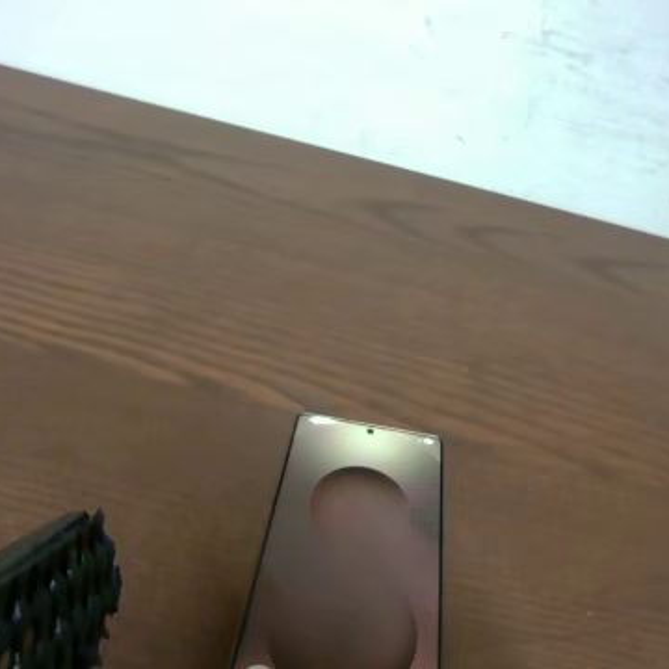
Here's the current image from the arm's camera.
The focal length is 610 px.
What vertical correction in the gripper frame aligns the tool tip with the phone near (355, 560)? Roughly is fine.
down: 5in
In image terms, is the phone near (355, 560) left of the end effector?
yes
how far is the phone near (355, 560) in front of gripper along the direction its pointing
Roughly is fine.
5in
